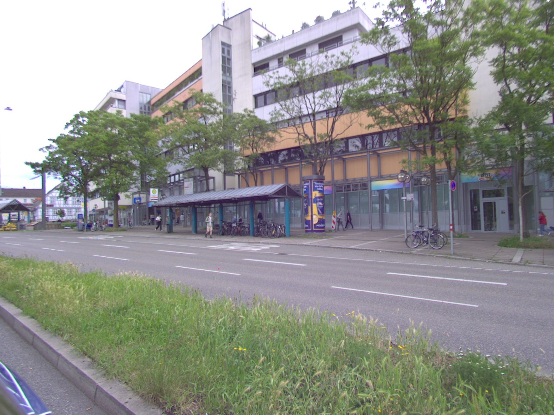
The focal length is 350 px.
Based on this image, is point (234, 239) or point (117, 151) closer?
point (234, 239)

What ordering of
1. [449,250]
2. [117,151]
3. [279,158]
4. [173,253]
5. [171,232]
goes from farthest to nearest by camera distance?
1. [279,158]
2. [117,151]
3. [171,232]
4. [173,253]
5. [449,250]

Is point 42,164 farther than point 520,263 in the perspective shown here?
Yes

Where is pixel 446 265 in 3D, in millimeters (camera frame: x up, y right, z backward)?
(-1955, 5902, -11955)

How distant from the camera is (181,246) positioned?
21427 mm

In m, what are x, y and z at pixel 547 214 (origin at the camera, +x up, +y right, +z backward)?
(-0.45, 18.03, -22.58)

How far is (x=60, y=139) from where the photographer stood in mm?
39815

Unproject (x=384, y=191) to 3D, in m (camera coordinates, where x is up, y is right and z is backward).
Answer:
(1.36, 9.36, -30.06)

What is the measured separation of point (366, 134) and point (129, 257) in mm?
23235

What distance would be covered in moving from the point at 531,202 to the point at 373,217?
11.6 metres

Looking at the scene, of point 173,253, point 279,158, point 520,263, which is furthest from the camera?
point 279,158

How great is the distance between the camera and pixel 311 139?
97.3 ft

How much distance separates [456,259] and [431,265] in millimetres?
1699

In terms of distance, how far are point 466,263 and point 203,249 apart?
12916mm

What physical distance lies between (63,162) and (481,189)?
38.8m

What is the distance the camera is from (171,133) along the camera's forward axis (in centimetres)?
3762

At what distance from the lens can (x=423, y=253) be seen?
14.5 m

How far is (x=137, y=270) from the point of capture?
416 inches

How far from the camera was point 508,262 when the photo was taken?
38.6 ft

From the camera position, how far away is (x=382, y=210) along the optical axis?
3008 centimetres

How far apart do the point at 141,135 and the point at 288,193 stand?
75.9 feet

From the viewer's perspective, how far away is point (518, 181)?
64.6 ft

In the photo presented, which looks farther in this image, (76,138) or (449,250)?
(76,138)
